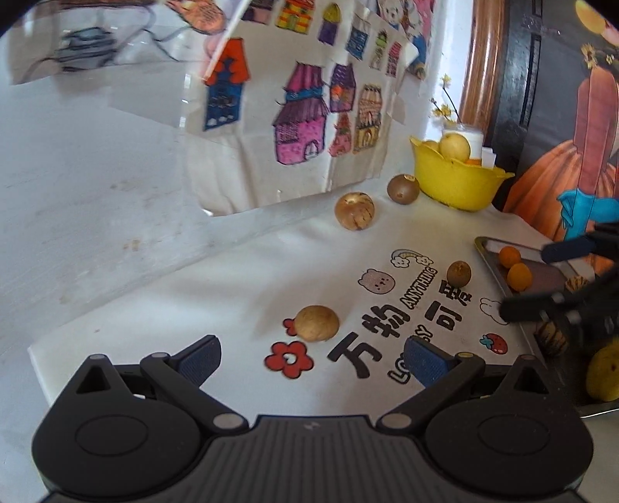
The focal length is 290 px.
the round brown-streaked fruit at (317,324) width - 3.0 centimeters
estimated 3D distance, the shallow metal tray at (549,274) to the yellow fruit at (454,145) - 25.4 centimeters
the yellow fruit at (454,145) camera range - 39.4 centimeters
